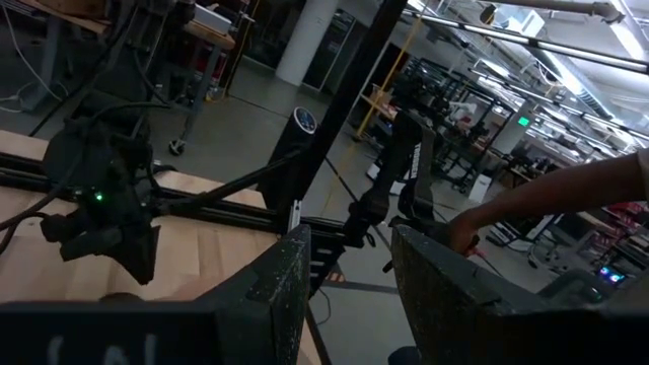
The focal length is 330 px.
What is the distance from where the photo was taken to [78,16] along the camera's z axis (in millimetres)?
2079

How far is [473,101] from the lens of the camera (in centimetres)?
507.5

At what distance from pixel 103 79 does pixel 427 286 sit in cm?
50.3

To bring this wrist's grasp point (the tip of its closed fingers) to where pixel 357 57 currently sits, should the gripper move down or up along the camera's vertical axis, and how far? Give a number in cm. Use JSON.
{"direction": "up", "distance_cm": 27.2}

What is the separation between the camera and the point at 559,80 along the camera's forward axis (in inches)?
194.43

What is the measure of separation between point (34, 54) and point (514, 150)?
600.0cm

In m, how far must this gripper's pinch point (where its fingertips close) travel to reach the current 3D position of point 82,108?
0.444

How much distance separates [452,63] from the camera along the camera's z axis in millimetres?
5271

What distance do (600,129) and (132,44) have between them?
247.28 inches

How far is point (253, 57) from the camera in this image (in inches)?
228.57

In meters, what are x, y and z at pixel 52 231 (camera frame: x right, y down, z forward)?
(-0.346, 0.058, 0.409)

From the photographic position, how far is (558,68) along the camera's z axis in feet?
15.902

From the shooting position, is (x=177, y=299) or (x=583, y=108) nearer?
(x=177, y=299)

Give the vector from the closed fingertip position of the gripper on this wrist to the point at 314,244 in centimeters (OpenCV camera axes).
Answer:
(-4.2, 14.2, 78.1)

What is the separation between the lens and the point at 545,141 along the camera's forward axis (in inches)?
202.01

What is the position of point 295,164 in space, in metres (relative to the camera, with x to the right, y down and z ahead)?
(-0.071, -0.048, 0.754)

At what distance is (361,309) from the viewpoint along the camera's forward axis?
2087mm

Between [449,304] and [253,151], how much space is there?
3529 mm

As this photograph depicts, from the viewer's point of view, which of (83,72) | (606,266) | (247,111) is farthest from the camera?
(247,111)

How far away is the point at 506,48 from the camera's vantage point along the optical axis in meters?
5.097

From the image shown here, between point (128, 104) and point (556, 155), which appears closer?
point (128, 104)

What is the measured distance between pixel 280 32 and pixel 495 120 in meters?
3.849

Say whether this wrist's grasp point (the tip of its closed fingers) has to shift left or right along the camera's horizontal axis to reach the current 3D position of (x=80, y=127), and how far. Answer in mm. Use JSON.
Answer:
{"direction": "left", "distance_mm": 283}

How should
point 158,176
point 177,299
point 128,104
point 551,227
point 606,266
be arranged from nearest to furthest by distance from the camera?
1. point 128,104
2. point 177,299
3. point 158,176
4. point 606,266
5. point 551,227

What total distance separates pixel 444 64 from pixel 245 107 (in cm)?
323.9

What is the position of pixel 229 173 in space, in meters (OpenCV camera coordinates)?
(-0.841, -0.102, 2.846)

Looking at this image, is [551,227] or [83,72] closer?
[83,72]
